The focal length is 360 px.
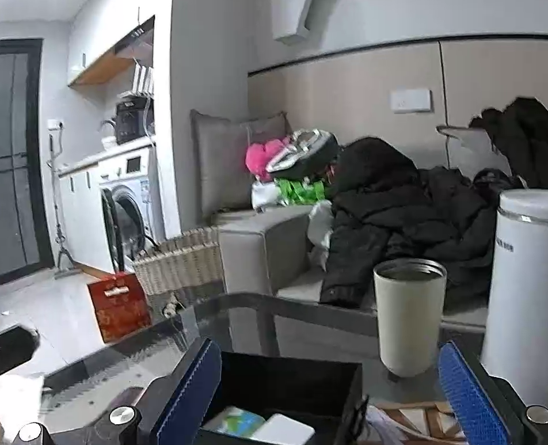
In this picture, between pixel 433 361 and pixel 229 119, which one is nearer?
pixel 433 361

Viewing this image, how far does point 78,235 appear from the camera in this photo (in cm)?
258.1

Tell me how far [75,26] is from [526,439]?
368.5 cm

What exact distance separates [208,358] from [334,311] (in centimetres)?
51.7

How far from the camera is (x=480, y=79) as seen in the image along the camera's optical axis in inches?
44.59

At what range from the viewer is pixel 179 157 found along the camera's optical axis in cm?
154.1

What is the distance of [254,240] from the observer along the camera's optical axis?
3.091 ft

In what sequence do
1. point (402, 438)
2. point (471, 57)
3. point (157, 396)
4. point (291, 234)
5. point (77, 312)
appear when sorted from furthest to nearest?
1. point (77, 312)
2. point (471, 57)
3. point (291, 234)
4. point (402, 438)
5. point (157, 396)

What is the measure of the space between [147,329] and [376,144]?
90.1 cm

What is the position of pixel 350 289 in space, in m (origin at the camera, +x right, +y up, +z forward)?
(0.177, -0.155, 0.796)

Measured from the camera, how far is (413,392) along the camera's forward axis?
34.0cm

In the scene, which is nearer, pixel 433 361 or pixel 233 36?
pixel 433 361

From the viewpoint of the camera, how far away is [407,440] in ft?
0.879

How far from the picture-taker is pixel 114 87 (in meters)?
2.836

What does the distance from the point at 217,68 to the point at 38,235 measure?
220.9 cm

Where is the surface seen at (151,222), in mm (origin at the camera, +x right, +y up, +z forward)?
(-586, 8, 1619)

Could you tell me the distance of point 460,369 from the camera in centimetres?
8.5

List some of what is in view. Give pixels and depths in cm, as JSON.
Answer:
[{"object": "kettle", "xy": [539, 299], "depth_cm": 24.4}, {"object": "white case", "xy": [285, 431], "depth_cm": 27.6}, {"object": "worktop", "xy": [222, 316], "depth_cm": 67.3}, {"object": "cup", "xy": [409, 319], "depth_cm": 35.4}, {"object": "tabletop", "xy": [257, 310], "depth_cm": 67.7}, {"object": "green-white pack", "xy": [236, 421], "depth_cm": 30.4}]
